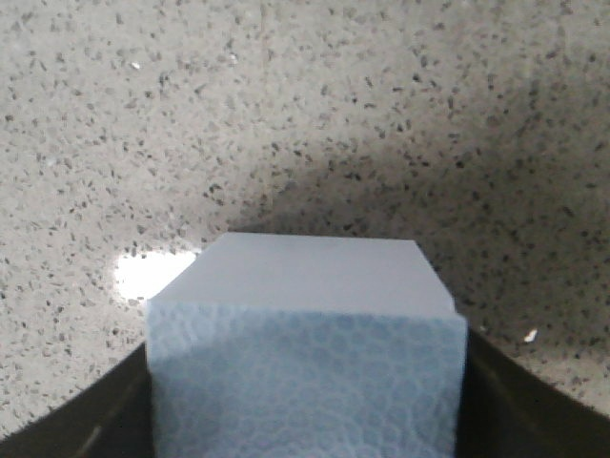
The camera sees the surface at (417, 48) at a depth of 13 cm.
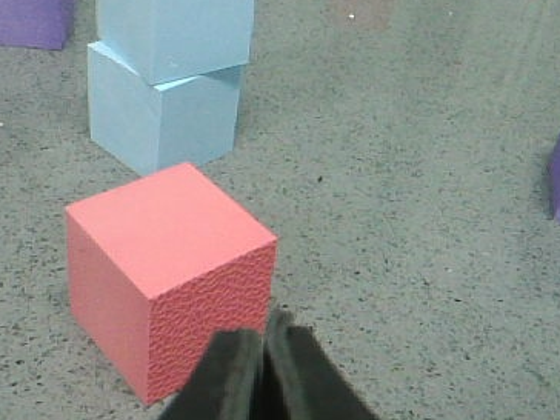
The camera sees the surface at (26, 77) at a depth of 48 cm.
